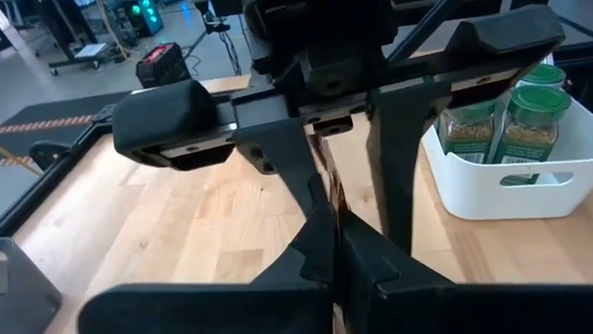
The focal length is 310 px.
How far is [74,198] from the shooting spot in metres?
0.45

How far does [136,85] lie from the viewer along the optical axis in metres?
3.22

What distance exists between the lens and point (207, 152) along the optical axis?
6.69 inches

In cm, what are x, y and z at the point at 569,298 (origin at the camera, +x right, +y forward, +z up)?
(3.0, 3.3, -1.4)

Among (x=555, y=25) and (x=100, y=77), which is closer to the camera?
(x=555, y=25)

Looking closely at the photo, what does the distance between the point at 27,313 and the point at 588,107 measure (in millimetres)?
803

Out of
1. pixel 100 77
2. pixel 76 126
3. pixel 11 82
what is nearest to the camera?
pixel 76 126

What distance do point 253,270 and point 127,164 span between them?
31.3 cm

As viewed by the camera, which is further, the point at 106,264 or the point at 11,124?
the point at 11,124

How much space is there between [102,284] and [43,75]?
4903 mm

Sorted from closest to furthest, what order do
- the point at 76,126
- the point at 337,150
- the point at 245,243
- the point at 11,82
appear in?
the point at 245,243
the point at 337,150
the point at 76,126
the point at 11,82

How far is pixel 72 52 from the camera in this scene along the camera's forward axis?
404.9 centimetres

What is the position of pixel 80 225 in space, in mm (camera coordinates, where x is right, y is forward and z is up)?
(-282, 405, -77)

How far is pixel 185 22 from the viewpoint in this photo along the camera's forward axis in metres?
4.76

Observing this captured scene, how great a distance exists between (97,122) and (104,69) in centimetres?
392.1

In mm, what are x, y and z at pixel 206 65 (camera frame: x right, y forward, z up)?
(-939, 3261, 1052)

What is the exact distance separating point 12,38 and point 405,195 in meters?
6.51

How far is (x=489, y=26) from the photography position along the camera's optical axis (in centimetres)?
11.9

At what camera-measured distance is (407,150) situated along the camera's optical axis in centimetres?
12.5

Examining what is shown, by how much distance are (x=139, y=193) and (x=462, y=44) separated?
16.93 inches

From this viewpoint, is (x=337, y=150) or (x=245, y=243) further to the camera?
(x=337, y=150)

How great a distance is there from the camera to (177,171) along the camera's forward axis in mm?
461

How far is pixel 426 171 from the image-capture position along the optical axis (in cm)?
37.9
